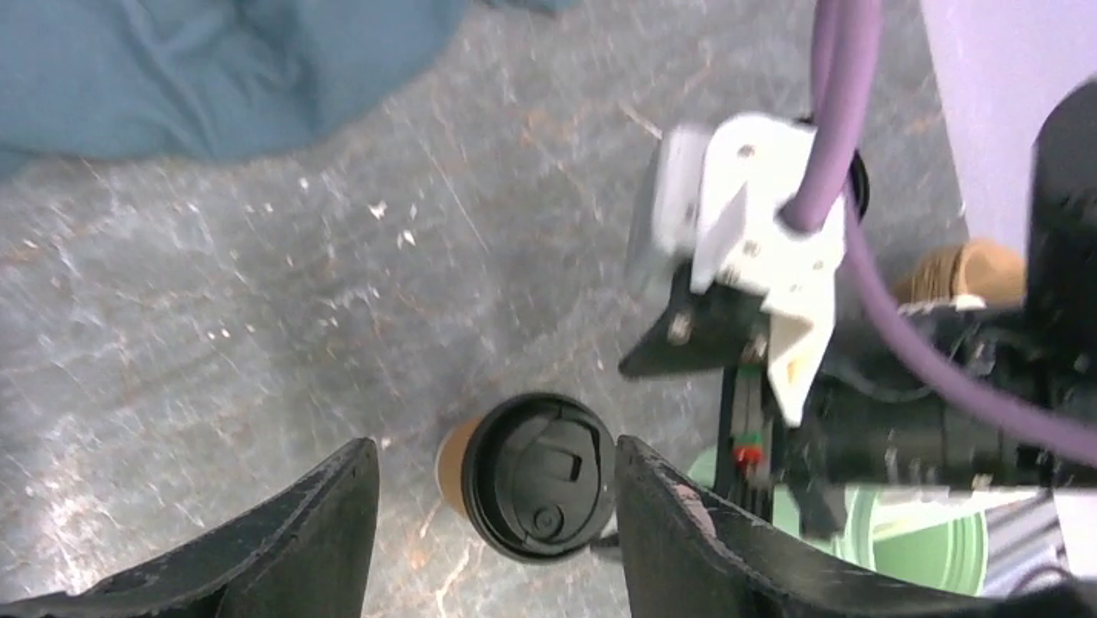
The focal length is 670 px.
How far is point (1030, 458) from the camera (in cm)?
18.1
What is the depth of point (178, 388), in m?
0.358
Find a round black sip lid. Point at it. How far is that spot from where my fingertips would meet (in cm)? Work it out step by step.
Where the fingertips would meet: at (493, 454), depth: about 14.9 cm
Round black sip lid: at (538, 454), depth: about 33.0 cm
Forward = object depth - fingertip depth = 33.0 - 14.9 = 18.1 cm
Right of the fingertips: about 2.0 cm
Down from the fingertips: about 2.3 cm
Distance = sqrt(forward^2 + right^2 + down^2) = sqrt(18.1^2 + 2.0^2 + 2.3^2) = 18.4 cm
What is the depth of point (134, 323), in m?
0.352
